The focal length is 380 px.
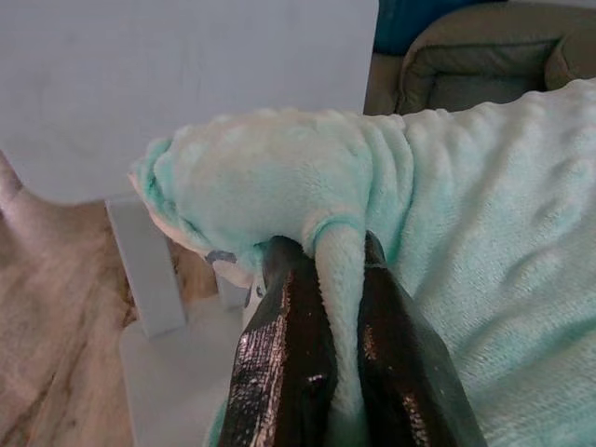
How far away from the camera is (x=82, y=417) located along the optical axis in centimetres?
63.4

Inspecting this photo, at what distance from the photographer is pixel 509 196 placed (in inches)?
4.48

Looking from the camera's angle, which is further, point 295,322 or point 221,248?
point 221,248

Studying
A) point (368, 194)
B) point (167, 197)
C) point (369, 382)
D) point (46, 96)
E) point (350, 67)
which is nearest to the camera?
point (369, 382)

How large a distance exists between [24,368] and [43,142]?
596 mm

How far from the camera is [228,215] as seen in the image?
0.10 metres

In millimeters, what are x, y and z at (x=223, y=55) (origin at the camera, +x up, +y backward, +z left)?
(151, -335, 70)

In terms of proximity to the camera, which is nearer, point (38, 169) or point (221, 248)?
point (221, 248)

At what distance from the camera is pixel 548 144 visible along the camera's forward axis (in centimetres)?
13.0

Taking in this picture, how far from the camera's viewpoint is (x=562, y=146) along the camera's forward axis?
13.0 centimetres

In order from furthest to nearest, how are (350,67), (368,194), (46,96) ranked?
(350,67), (46,96), (368,194)

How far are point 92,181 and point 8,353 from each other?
1.981 feet

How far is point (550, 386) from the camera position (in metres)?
0.07

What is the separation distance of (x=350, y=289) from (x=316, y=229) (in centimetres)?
1.7

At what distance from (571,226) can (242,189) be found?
0.304 ft

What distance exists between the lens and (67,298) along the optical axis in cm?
81.6

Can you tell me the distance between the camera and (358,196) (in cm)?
9.2

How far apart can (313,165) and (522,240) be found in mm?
63

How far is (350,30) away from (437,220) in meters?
0.34

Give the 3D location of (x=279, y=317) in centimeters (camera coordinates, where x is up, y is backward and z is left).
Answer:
(-1.5, -6.3, 0.4)

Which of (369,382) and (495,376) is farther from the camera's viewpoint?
(495,376)

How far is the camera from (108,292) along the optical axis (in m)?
0.83

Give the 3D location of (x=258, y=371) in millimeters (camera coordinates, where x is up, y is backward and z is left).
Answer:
(-23, -59, 7)
